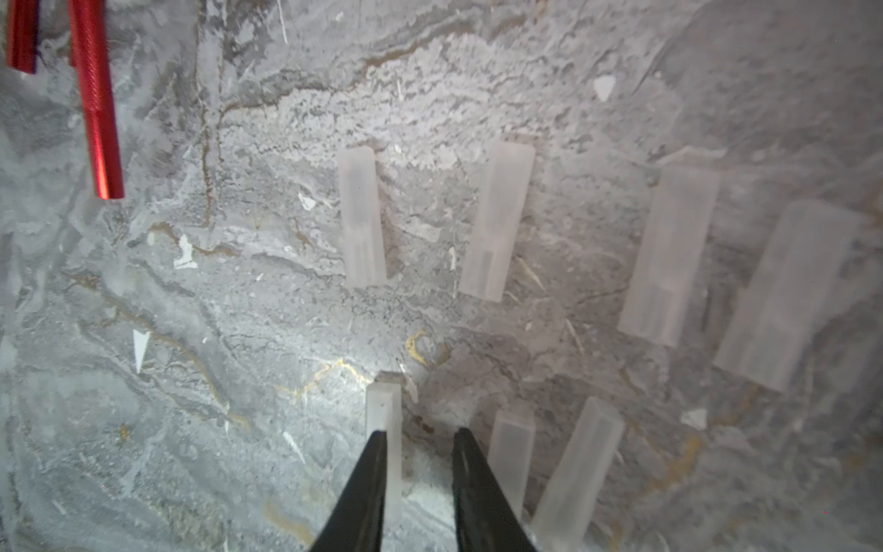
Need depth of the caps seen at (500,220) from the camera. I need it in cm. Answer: It's roughly 9.0 cm from the lens.
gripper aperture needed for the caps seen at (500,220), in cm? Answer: 1.3 cm, roughly.
